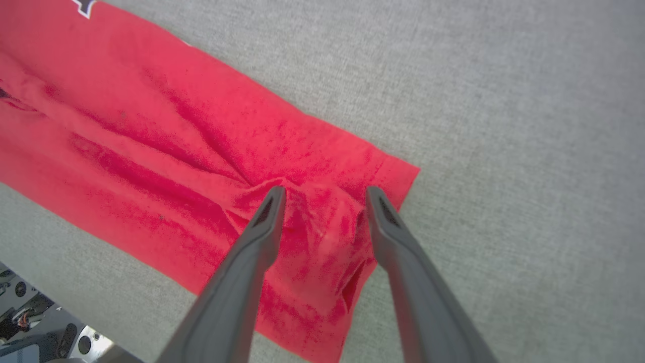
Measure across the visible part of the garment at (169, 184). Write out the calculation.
True span ≈ 12.7 cm
Opposite edges: (131, 254), (232, 69)
Apparent span = √((232 − 131)² + (254 − 69)²) = 211 px
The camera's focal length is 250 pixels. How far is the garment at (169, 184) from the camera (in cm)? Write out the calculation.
Distance from the camera = focal length × true span ÷ apparent span = 250 × 12.7 ÷ 211 = 15.0 cm
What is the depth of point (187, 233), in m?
0.142
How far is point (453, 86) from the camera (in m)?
0.137
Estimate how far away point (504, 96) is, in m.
0.134
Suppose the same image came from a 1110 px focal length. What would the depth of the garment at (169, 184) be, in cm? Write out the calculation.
Distance from the camera = focal length × true span ÷ apparent span = 1110 × 12.7 ÷ 211 = 66.8 cm
